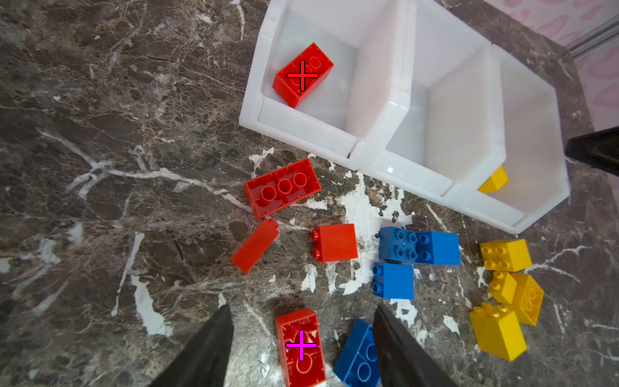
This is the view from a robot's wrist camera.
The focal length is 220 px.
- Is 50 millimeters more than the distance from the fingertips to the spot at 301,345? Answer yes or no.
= no
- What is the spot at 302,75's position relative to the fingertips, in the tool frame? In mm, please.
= 4 to the right, 88 up, 189 forward
